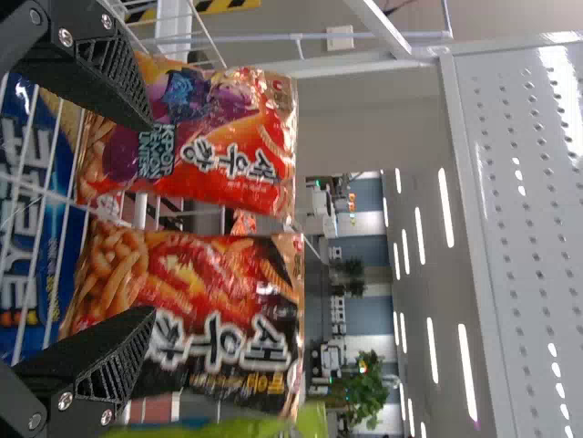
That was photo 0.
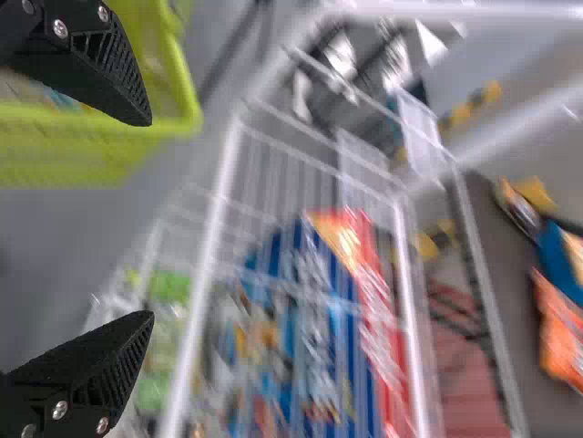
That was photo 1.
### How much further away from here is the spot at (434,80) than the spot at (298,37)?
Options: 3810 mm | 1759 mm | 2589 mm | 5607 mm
1759 mm

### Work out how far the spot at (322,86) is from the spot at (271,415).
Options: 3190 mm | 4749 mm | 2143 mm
2143 mm

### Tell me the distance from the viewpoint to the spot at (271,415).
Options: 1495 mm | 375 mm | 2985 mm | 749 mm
375 mm

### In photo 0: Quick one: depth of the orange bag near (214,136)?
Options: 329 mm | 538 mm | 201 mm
329 mm

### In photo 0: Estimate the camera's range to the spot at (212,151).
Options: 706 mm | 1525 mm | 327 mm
327 mm

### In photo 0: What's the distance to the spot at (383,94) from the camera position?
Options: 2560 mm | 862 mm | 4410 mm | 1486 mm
1486 mm

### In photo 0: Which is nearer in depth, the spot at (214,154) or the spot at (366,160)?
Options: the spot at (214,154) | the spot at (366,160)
the spot at (214,154)

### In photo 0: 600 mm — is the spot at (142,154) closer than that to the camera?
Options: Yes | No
Yes

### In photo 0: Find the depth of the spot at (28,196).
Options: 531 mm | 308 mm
308 mm

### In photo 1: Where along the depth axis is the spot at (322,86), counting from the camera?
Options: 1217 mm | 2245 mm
2245 mm

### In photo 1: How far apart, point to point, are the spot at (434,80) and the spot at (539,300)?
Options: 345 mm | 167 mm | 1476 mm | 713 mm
1476 mm

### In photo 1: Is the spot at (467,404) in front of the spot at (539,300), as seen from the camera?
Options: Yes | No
No

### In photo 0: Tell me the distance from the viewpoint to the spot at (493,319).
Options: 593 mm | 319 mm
319 mm

